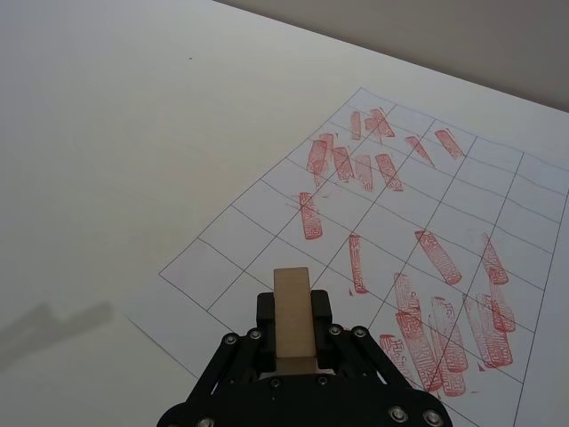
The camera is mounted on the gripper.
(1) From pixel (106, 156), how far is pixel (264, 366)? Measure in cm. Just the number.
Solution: 20.4
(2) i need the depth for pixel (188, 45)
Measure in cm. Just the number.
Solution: 36.7
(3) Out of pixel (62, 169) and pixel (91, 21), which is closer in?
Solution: pixel (62, 169)
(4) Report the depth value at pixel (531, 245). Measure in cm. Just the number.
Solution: 22.9
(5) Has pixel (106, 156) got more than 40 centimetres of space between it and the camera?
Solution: no
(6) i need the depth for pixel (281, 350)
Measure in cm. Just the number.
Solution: 15.4
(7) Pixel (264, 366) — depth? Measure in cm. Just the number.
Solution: 15.2
